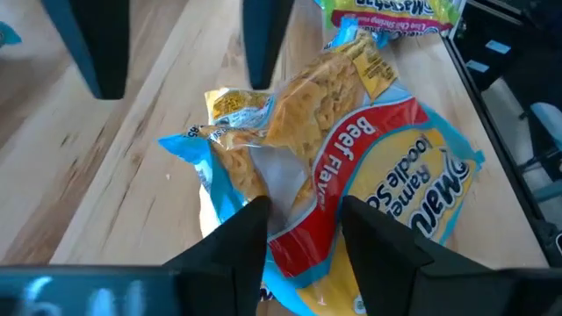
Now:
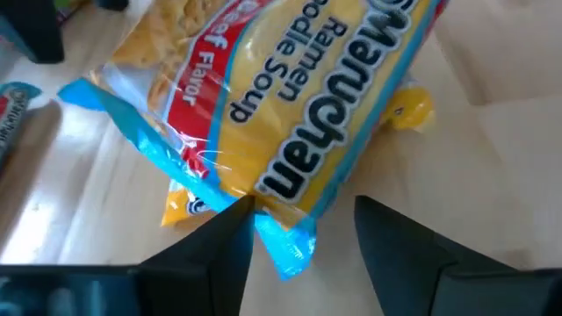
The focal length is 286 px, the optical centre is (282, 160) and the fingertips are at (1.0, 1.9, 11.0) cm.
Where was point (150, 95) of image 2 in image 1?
[302, 189]
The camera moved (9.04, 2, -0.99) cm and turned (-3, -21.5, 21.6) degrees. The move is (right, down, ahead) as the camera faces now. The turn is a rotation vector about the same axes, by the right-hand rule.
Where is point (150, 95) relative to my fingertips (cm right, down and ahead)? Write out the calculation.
Same point in image 1: (302, 189)
Lens distortion: small
Without the rotation = (302, 189) rotated by (3, 21.5, -21.6) degrees = (423, 144)
Disparity in x = 423 − 150 = 273 px
Pixels from centre = 423 − 282 = 141 px
Depth = (focal length × move right − pixels from centre × move ahead) ÷ disparity = (286 × 9.04 − 141 × (-0.99)) ÷ 273 = (2585.44 − (-139.59)) ÷ 273 = 2725.03 ÷ 273 = 10.0 cm
Right of the camera = (x − centre x) × depth ÷ focal length = (150 − 282) × 10.0 ÷ 286 = -4.6 cm
Down from the camera = (y − centre y) × depth ÷ focal length = (95 − 160) × 10.0 ÷ 286 = -2.3 cm
Offset = (right, down, depth) − fingertips = (-4.6, -2.3, 10.0) − (1.0, 1.9, 11.0) = (-5.6, -4.2, -1.0) cm
Between the fingers? no
